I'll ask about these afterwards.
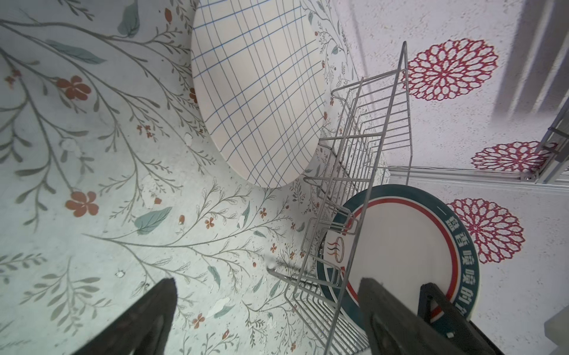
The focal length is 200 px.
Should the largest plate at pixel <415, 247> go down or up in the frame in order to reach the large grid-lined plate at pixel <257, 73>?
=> up
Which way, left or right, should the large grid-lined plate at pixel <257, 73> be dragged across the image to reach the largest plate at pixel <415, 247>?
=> right
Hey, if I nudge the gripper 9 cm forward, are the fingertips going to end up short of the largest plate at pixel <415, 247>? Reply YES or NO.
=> YES
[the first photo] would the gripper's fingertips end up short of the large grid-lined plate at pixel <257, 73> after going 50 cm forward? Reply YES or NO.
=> NO
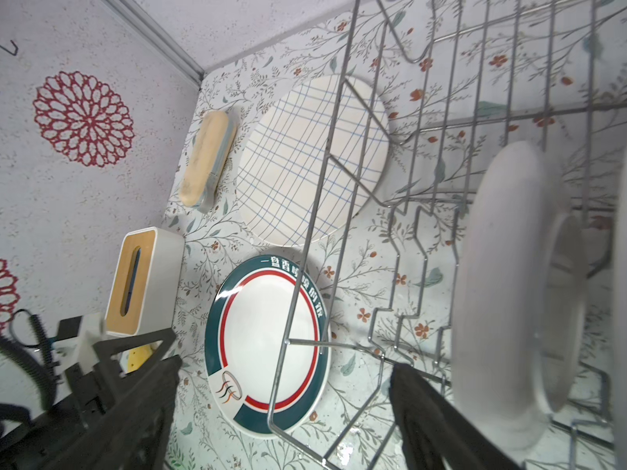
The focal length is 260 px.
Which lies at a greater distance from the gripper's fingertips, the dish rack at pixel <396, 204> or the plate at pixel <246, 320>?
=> plate
